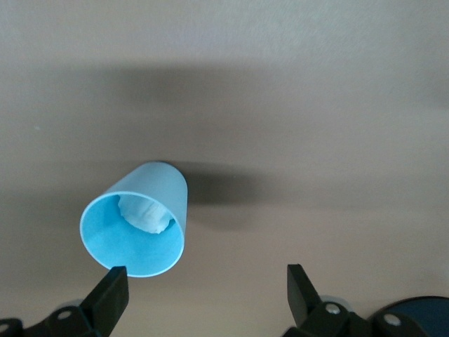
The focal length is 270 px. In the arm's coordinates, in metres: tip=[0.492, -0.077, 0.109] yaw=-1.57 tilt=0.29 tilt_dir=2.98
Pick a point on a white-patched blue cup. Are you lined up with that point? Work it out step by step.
White-patched blue cup: pixel (114, 242)
Going straight down, the gripper lands at: (219, 185)
Gap right in the picture ≈ -0.087 m
Gap up in the picture ≈ -0.028 m
Picture right, in the arm's axes = (cos(yaw), sin(yaw)) = (cos(-1.57), sin(-1.57)) = (0.001, -1.000)
Picture up, in the arm's axes = (-sin(yaw), cos(yaw)) = (1.000, 0.001)
Move = gap right × picture right + gap up × picture up = -0.087 × (0.001, -1.000) + (-0.028) × (1.000, 0.001) = (-0.028, 0.087) m
Goal = tip + move = (0.492, -0.077) + (-0.028, 0.087) = (0.464, 0.010) m
Length of the move = √((-0.028)² + 0.087²) = 0.091 m
Lined up (within 0.02 m)? 0.091 ≥ 0.02, so no
